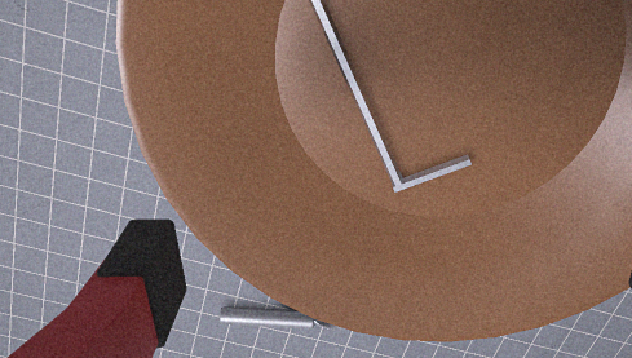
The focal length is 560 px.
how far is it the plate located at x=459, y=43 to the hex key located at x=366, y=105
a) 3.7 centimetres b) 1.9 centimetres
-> a) 3.7 centimetres
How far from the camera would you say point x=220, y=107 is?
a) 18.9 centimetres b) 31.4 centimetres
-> a) 18.9 centimetres
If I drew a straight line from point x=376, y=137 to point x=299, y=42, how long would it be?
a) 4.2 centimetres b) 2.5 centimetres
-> a) 4.2 centimetres
